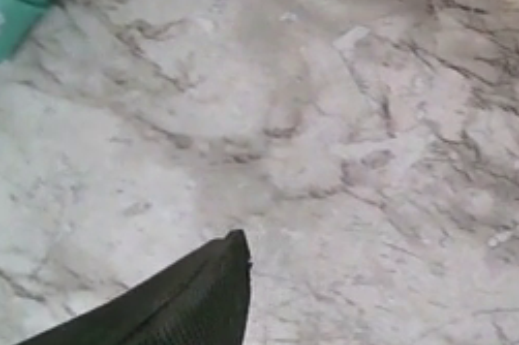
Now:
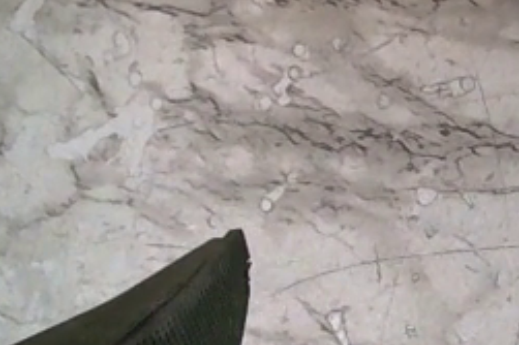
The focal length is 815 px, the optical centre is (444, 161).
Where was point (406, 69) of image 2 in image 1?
out of view
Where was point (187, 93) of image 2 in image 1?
[457, 138]
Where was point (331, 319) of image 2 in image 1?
out of view
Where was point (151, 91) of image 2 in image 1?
[429, 128]
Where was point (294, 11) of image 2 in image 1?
out of view
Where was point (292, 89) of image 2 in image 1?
out of view
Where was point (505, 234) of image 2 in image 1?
out of view
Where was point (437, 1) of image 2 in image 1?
out of view
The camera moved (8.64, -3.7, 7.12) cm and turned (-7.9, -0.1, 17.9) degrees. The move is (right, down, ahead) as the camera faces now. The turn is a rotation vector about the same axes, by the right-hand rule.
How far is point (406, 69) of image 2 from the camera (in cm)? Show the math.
Same point in image 1: out of view, so can't triangulate
Depth by eye ≈ 27.6 cm
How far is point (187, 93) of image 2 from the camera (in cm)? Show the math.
Same point in image 1: (457, 138)
Lens distortion: small
With the camera's turn undone = (457, 138) rotated by (7.9, 0.1, -17.9) degrees = (433, 23)
Disparity in x = 433 - 187 = 246 px
Pixels from centre = 433 - 444 = -11 px
Depth = (focal length × move right - pixels from centre × move ahead) / disparity = (815 × 8.64 - (-11) × 7.12) / 246 = (7041.6 - (-78.32)) / 246 = 7119.92 / 246 = 28.9 cm
